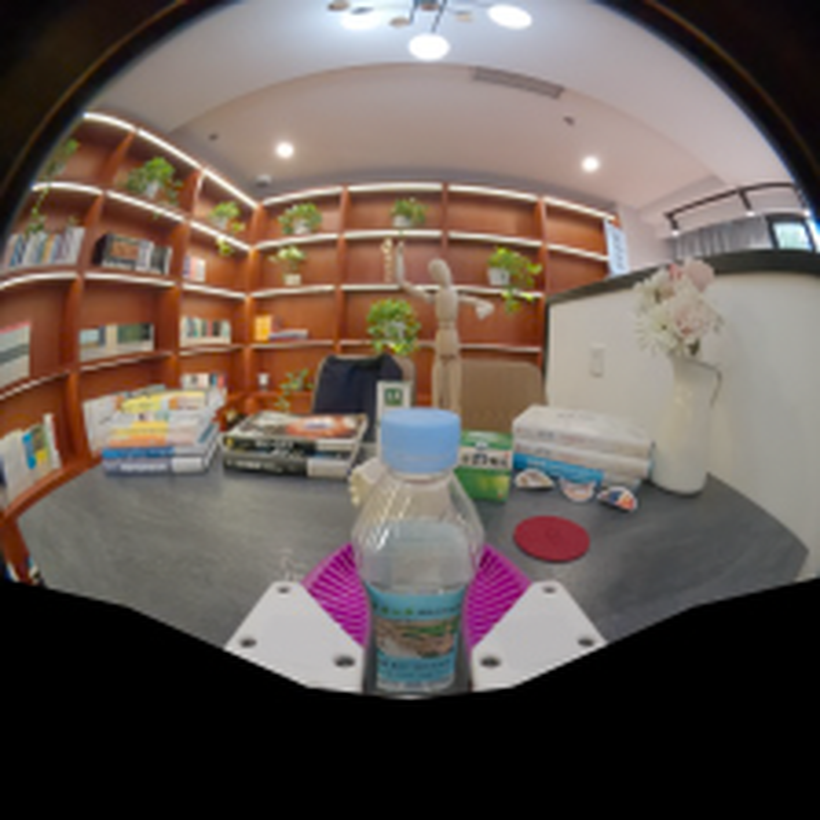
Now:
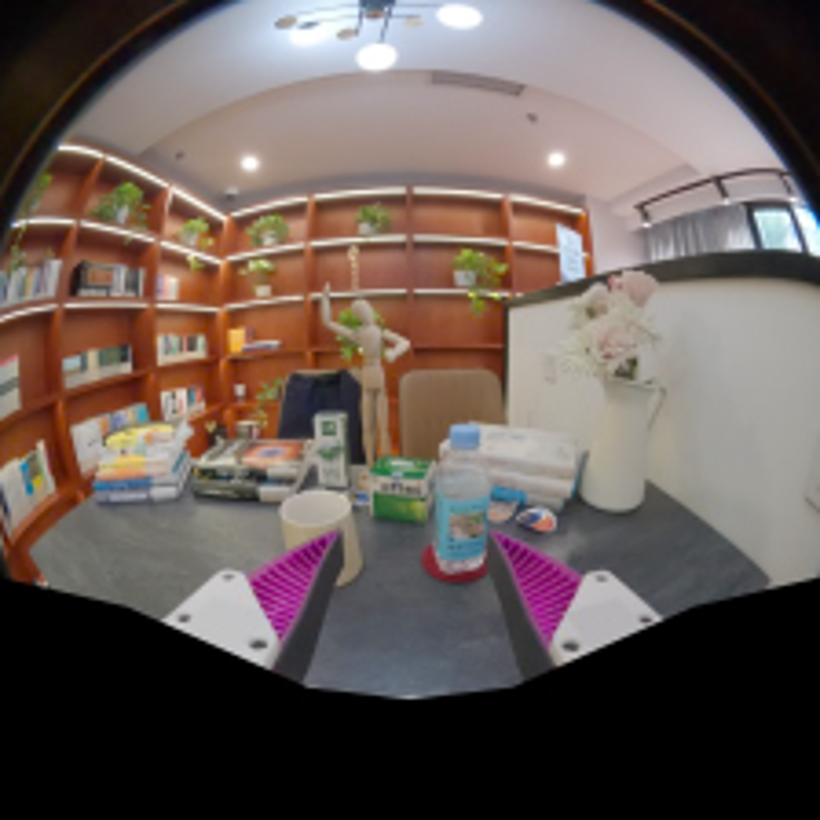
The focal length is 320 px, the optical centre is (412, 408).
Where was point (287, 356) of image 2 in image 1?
[314, 347]
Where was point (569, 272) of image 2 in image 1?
[615, 269]
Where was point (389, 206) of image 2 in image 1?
[425, 202]
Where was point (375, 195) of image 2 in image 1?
[410, 190]
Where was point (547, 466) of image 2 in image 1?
[625, 444]
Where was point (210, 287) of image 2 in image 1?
[237, 273]
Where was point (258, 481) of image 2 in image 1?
[305, 454]
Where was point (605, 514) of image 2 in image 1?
[674, 495]
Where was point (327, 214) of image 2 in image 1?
[361, 206]
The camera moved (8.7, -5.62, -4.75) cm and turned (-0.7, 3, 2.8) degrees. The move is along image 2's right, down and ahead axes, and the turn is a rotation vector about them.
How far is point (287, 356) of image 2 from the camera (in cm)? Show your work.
Match in image 1: (314, 347)
Lens distortion: small
With the camera's turn undone = (314, 347) rotated by (0.7, -3, -2.8) degrees = (292, 347)
Parallax in y = 347 - 356 = -9 px, too small to triangulate
Depth ~ 257.6 cm
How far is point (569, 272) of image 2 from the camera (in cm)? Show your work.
Match in image 1: (615, 269)
Lens distortion: too large to triangulate
Depth ~ 87.5 cm
